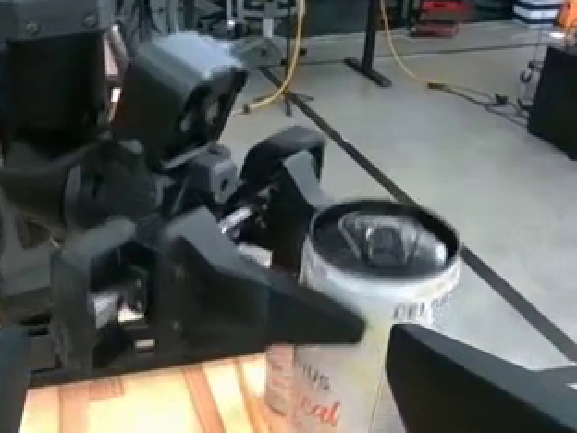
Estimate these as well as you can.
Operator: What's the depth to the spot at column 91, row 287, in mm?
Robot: 196 mm.
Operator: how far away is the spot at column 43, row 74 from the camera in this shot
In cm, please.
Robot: 26.1 cm.
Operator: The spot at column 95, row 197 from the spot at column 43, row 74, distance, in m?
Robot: 0.060 m.
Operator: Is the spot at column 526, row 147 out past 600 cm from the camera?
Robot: Nope.
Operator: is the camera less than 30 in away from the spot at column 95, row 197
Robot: Yep.
